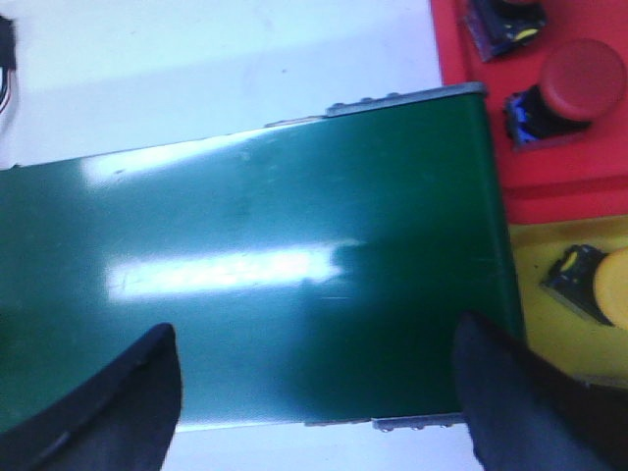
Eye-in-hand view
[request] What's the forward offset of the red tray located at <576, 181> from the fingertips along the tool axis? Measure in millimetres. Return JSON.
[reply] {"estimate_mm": 182}
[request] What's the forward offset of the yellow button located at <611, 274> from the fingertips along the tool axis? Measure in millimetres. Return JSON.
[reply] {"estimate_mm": 96}
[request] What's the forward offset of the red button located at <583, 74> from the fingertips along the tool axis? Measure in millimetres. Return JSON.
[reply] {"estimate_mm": 132}
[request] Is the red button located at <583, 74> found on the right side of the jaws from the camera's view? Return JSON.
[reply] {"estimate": true}
